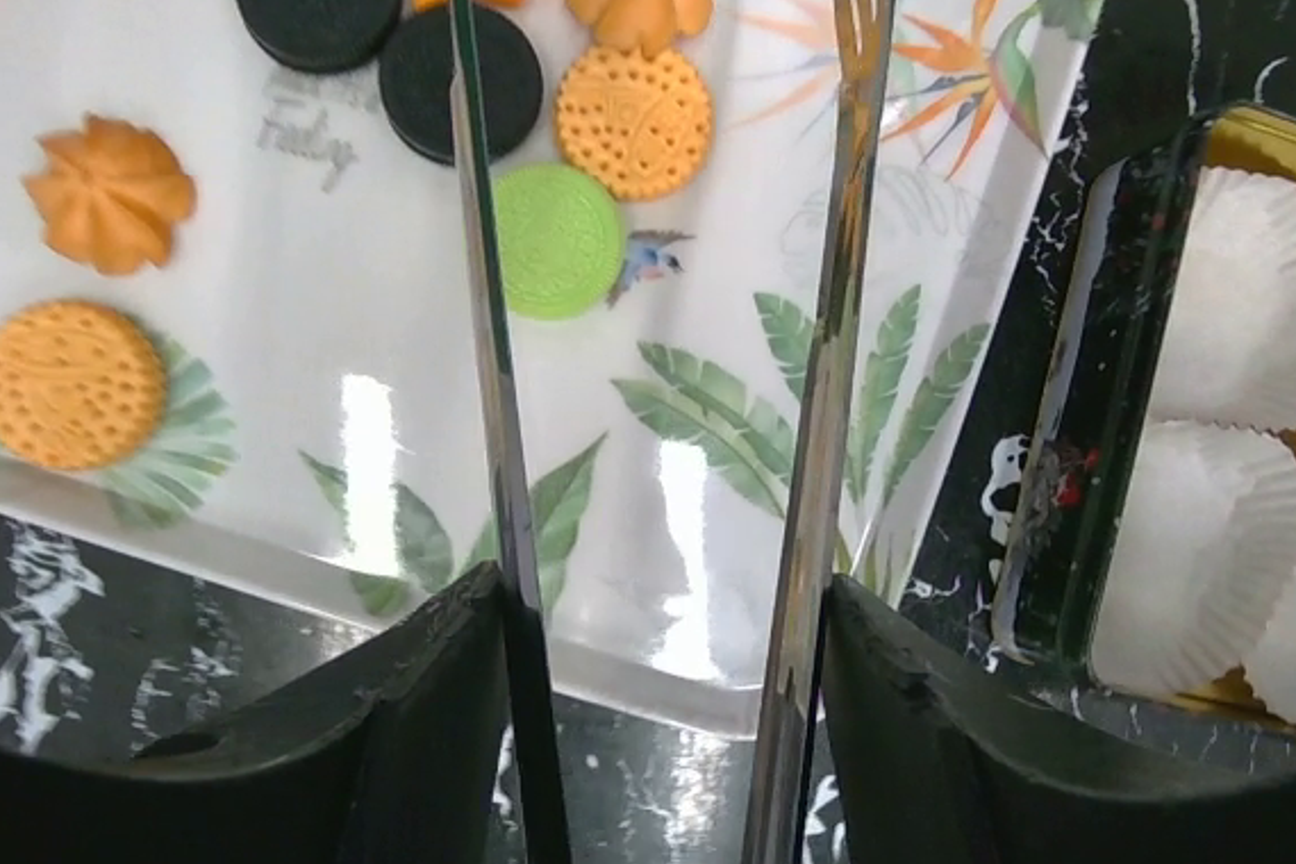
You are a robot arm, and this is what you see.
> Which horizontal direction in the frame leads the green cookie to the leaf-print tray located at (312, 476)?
left
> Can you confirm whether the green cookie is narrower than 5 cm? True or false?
true
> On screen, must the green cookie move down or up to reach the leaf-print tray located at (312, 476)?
down
